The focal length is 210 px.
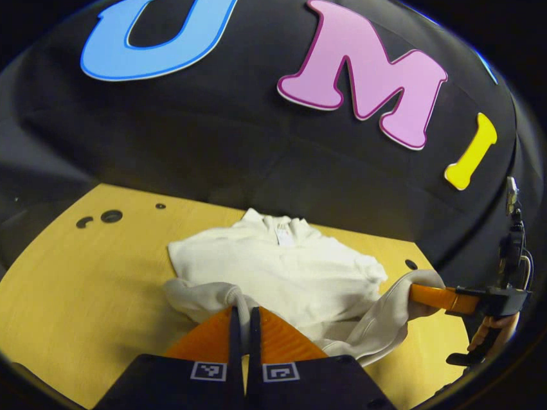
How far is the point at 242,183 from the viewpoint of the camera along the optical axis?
1.488 ft

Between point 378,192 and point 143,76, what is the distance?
0.573 meters

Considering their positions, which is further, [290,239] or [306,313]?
[290,239]

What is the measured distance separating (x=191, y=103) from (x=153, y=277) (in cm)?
35.1

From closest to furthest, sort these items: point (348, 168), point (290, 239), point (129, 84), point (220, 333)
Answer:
1. point (220, 333)
2. point (129, 84)
3. point (348, 168)
4. point (290, 239)

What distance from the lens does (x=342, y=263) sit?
0.430m

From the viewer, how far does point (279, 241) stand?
17.95 inches

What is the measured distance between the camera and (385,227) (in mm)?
555

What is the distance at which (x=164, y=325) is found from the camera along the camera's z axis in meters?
0.211

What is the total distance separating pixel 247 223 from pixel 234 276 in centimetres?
19.1

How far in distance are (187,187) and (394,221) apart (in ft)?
1.912

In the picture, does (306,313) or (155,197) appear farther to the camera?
(155,197)

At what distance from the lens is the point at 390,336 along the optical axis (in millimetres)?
154

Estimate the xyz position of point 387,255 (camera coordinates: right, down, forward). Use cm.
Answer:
(33.9, 15.8, 52.2)

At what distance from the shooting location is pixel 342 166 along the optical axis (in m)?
0.413

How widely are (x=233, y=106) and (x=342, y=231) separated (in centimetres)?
46.0

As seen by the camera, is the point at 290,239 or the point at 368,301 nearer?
the point at 368,301

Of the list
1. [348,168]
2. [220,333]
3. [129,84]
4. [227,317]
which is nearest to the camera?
[220,333]

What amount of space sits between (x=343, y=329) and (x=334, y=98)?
1.434 feet

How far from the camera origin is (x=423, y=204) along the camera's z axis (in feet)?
1.586

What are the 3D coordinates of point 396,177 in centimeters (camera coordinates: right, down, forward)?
(29.2, -7.9, 42.2)

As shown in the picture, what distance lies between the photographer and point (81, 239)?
0.281 m

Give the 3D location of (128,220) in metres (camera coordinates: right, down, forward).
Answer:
(-0.326, 0.034, 0.382)
